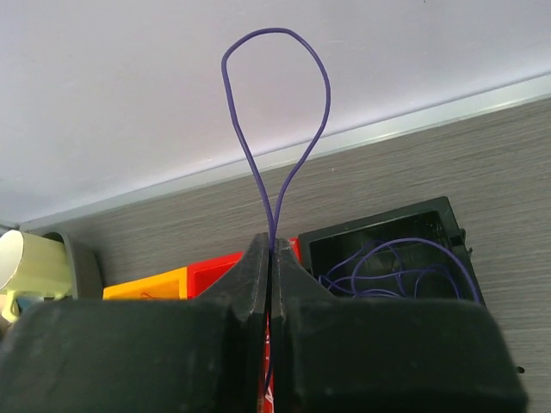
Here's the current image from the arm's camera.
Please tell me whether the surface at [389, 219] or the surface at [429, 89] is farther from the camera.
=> the surface at [429, 89]
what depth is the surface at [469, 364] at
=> 3.0 centimeters
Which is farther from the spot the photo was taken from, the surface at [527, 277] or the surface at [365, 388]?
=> the surface at [527, 277]
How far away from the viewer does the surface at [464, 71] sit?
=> 32.7 centimeters
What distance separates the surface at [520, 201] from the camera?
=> 28.8 centimeters
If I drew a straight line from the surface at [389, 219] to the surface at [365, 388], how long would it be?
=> 24.2 centimeters
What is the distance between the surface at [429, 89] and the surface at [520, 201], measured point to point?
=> 14.2 centimeters
